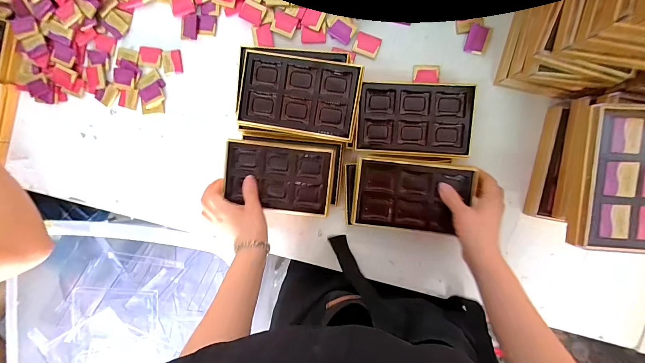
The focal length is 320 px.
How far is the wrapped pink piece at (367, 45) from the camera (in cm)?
50.4
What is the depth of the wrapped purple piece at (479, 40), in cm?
48.3
